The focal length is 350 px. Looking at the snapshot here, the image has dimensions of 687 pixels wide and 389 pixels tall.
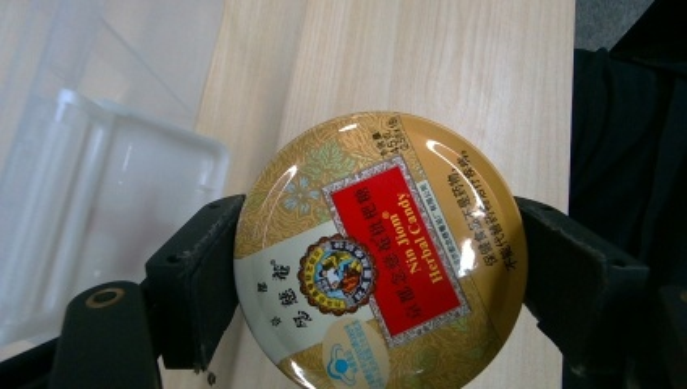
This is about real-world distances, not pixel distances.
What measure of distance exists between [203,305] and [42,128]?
0.068 meters

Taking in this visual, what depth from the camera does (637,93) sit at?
0.276m

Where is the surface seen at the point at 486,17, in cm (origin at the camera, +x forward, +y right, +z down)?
(20.8, 8.7, -10.6)

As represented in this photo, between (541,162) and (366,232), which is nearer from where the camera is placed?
(366,232)

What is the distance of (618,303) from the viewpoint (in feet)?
0.209

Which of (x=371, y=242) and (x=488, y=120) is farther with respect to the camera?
(x=488, y=120)

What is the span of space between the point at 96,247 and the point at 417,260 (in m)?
0.094

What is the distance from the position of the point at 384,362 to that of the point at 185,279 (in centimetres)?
4.6

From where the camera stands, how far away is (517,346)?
17.8 centimetres

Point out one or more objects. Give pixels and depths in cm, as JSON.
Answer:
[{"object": "red rectangular panel", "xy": [397, 250], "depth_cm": 7.8}, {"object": "round emblem", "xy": [337, 273], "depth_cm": 7.8}]

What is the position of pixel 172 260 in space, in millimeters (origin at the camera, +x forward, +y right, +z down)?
(67, -32, 13)

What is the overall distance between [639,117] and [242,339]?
0.322m

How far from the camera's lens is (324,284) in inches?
3.07

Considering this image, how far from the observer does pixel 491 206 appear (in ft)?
0.260

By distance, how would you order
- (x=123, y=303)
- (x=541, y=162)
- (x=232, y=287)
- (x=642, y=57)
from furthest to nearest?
(x=642, y=57) → (x=541, y=162) → (x=232, y=287) → (x=123, y=303)

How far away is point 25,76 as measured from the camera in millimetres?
190

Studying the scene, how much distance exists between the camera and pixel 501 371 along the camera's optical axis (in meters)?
0.176

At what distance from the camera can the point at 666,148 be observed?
0.254 meters
